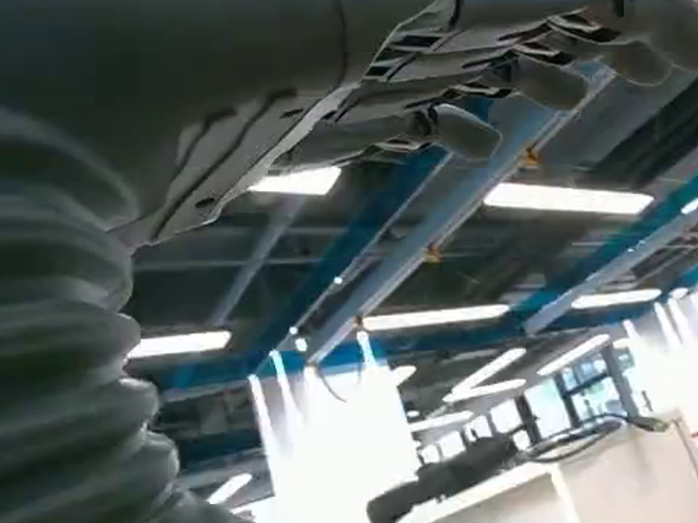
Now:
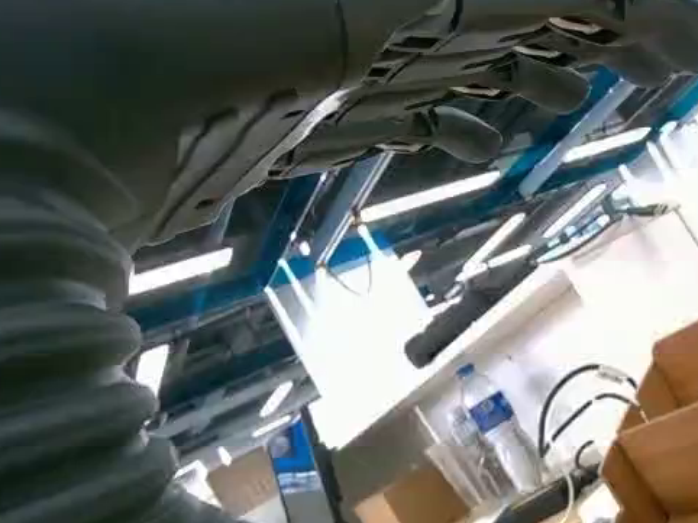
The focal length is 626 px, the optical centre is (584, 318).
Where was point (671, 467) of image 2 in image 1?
out of view
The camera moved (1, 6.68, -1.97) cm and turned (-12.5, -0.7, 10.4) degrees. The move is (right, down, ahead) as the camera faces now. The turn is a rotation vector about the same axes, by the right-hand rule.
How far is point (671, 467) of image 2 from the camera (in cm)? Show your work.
Same point in image 1: out of view, so can't triangulate
Depth ≈ 30.9 cm
